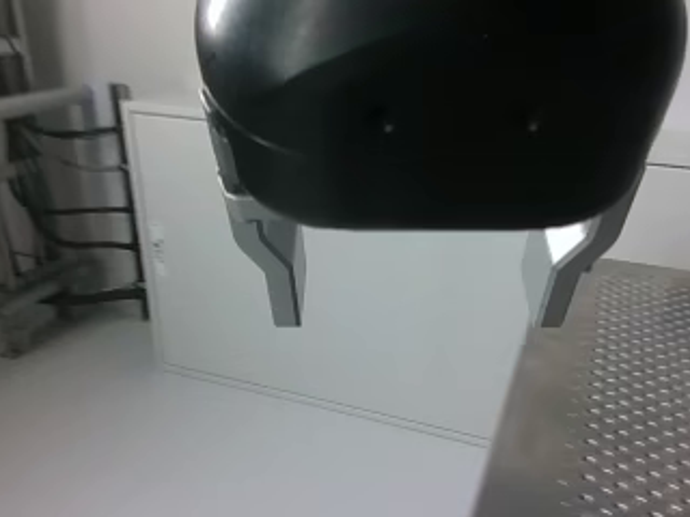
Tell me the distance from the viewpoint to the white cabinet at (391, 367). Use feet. 5.0 ft.
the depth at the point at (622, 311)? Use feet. 2.1 ft.
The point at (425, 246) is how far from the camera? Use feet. 4.5 ft.
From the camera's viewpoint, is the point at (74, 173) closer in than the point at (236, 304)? Nope.
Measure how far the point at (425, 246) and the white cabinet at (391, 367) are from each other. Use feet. 1.1 ft.
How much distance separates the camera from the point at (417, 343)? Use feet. 4.8 ft.
